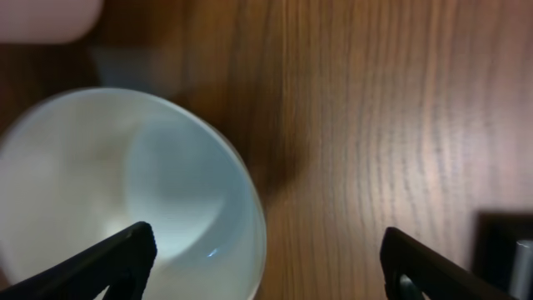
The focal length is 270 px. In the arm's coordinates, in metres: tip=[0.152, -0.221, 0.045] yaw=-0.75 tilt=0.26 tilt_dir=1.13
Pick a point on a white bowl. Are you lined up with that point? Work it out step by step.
White bowl: at (115, 162)
Going straight down, the gripper lands at: (272, 194)
Error right in the picture ≈ -0.086 m
Error up in the picture ≈ 0.017 m
Picture right, in the arm's axes = (cos(yaw), sin(yaw)) = (cos(-0.75), sin(-0.75)) = (0.732, -0.682)
Picture up, in the arm's axes = (-sin(yaw), cos(yaw)) = (0.682, 0.732)
Move = error right × picture right + error up × picture up = -0.086 × (0.732, -0.682) + 0.017 × (0.682, 0.732) = (-0.051, 0.071) m
New position = tip + move = (0.152, -0.221) + (-0.051, 0.071) = (0.101, -0.150) m
Length of the move = √((-0.051)² + 0.071²) = 0.087 m
Lined up (within 0.02 m)? 0.087 ≥ 0.02, so no
